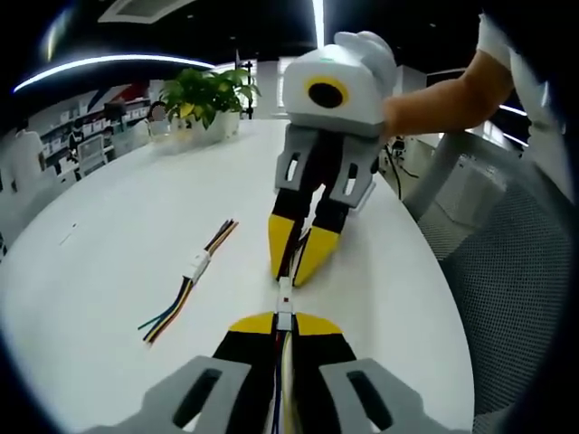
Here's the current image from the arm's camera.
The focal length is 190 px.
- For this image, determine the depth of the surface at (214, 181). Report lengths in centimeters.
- It's about 32.8 centimeters away.
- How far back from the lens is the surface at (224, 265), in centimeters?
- Roughly 16.7 centimeters from the viewpoint.
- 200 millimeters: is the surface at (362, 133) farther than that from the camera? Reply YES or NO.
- NO
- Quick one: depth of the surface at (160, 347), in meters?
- Roughly 0.093 meters from the viewpoint.
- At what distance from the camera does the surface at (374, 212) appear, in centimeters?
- I'd estimate 25.3 centimeters.
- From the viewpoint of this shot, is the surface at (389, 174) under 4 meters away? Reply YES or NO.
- YES
